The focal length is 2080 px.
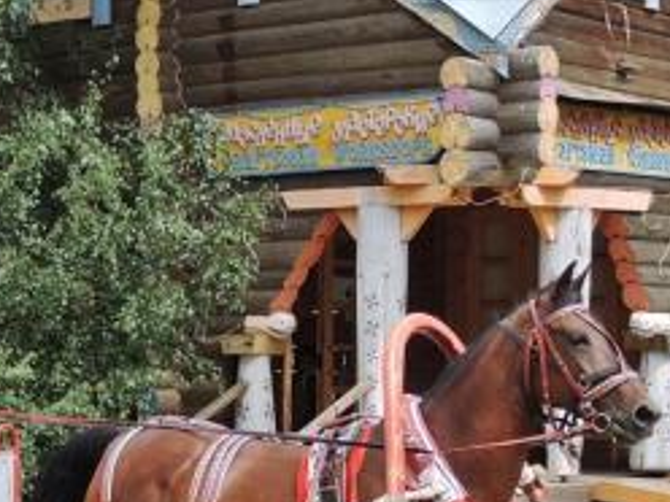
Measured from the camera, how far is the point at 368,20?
52.8 feet

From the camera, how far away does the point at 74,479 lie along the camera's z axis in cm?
885

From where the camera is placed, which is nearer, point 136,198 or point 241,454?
point 241,454

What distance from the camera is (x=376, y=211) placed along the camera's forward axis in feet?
51.4

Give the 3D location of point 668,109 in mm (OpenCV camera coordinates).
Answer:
(2631, -1114, 16870)

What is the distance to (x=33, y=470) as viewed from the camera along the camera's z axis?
50.5 ft

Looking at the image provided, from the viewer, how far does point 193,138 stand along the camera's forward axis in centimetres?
1607

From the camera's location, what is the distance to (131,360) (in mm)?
15493

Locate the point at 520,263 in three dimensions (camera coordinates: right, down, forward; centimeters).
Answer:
(160, 11, 1827)

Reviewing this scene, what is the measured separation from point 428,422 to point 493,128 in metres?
7.82

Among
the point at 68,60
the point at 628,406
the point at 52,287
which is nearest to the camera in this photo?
the point at 628,406

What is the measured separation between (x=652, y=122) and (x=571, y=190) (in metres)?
1.20

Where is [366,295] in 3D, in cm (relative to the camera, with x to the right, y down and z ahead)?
(23, 33, 1562)

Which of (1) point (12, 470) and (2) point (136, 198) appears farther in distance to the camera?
(2) point (136, 198)

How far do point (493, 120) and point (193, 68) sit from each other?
284 cm

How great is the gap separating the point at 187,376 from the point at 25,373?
2.00m

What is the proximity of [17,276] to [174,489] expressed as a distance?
267 inches

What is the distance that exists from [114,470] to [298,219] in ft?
25.2

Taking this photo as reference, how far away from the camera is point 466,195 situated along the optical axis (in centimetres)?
1553

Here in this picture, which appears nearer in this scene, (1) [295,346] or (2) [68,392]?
(2) [68,392]

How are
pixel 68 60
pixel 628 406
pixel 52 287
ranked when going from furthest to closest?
pixel 68 60
pixel 52 287
pixel 628 406

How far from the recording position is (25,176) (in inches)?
611

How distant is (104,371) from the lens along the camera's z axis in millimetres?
15494
